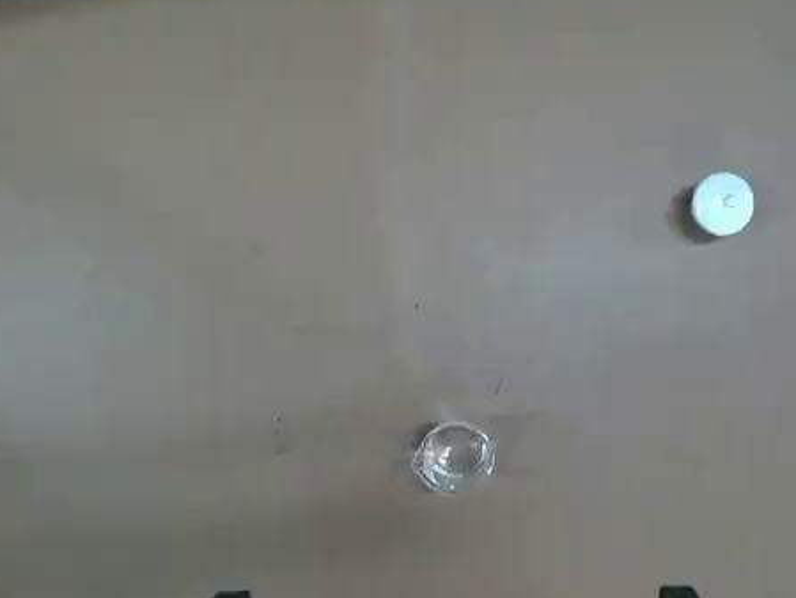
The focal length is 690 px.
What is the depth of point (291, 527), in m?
0.60
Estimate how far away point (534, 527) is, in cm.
60.6
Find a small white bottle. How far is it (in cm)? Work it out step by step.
Pixel: (722, 204)
Endpoints: (690, 204), (754, 204)
Size in the image = 754 − 690 = 64 px
Real size ≈ 5.4 cm
Depth = focal length × real size ÷ size in the image = 690 × 5.4 ÷ 64 = 58.2 cm
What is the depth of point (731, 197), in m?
0.57
